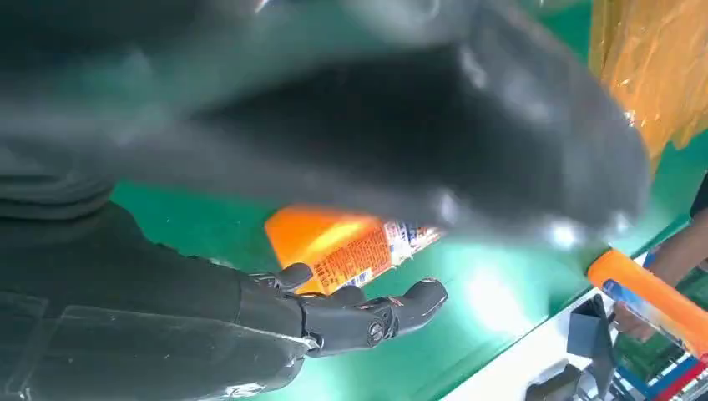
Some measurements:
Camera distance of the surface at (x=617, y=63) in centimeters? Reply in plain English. Close to 35.1cm.
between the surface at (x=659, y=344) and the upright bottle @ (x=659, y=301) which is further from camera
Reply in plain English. It would be the surface at (x=659, y=344).
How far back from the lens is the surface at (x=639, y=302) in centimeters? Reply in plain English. Its depth is about 57.1cm.
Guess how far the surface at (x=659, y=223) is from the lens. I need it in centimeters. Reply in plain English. I'd say 64.4cm.
